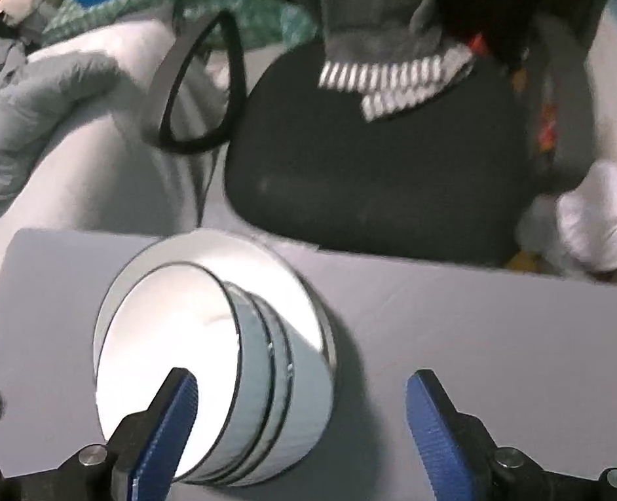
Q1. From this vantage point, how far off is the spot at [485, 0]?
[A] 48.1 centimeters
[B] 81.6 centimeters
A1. [A]

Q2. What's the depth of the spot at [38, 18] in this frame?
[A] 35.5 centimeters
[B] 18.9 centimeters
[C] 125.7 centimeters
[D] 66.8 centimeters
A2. [C]

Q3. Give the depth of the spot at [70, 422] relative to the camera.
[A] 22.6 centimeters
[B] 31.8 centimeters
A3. [B]

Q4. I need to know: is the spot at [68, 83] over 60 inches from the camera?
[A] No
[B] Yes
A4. [A]

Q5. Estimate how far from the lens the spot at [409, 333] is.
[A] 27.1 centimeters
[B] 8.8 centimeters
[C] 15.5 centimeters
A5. [A]

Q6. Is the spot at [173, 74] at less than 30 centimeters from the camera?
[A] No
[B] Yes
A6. [A]

